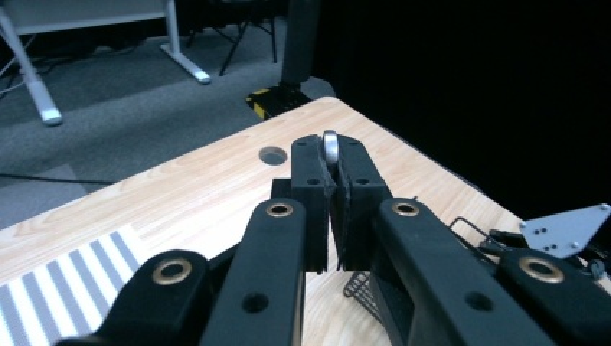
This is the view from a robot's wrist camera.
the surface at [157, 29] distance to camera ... 221 cm
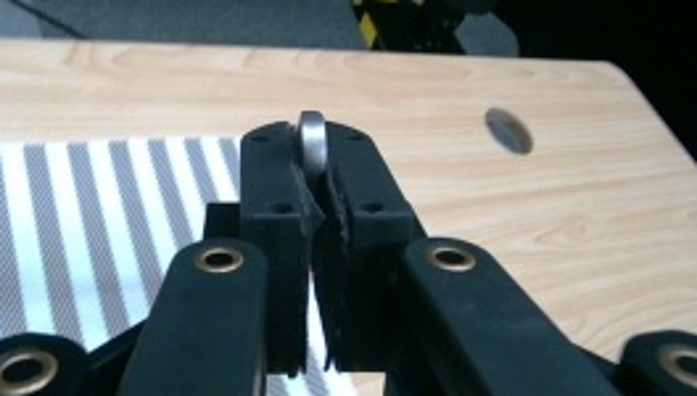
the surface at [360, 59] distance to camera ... 47 cm
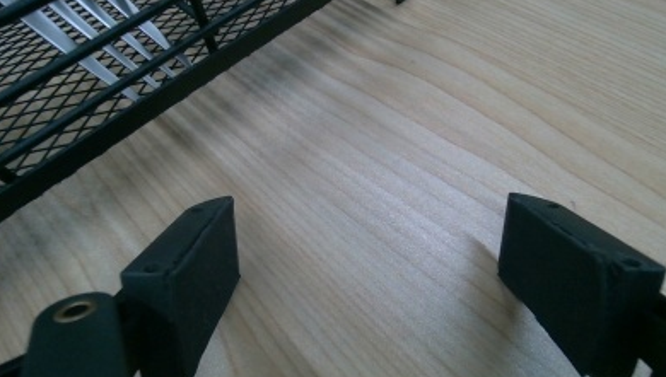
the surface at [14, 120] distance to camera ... 14 cm
